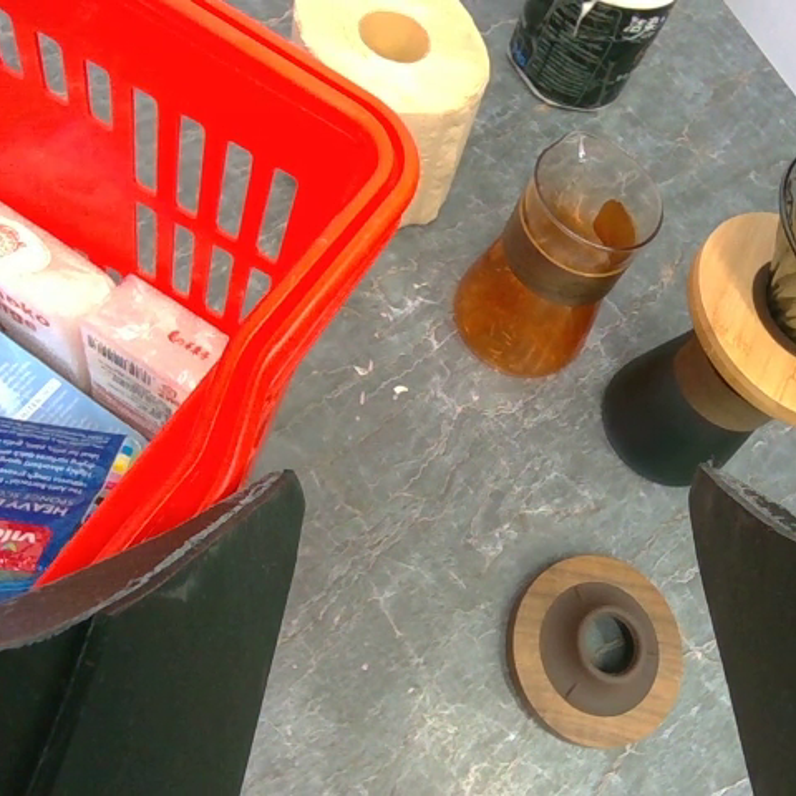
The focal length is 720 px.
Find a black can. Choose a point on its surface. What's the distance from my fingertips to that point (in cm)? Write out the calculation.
Where the fingertips would meet: pixel (497, 489), depth ≈ 14.9 cm
Black can: pixel (587, 40), depth ≈ 51.4 cm
Forward = object depth - fingertip depth = 51.4 - 14.9 = 36.5 cm
Right of the fingertips ≈ 6.1 cm
Down from the fingertips ≈ -27.8 cm
Total distance = √(forward² + right² + down²) = √(36.5² + 6.1² + (-27.8)²) = 46.3 cm
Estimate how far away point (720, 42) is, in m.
0.69
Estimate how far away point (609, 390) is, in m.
0.46
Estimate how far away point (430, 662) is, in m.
0.37
